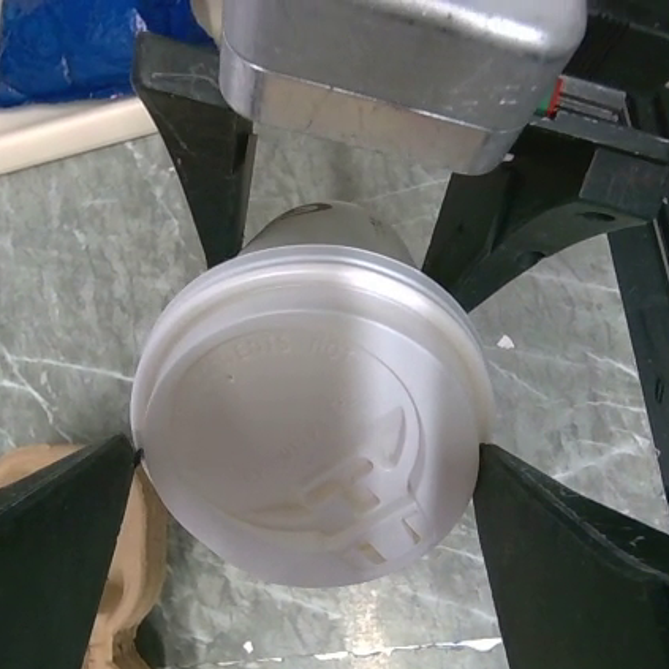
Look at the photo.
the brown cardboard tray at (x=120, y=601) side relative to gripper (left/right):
left
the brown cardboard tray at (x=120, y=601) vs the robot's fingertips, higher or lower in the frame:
lower
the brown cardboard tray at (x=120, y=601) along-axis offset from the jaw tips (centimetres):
3.8
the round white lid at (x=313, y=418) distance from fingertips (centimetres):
1.3
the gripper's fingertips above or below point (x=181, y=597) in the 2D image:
above
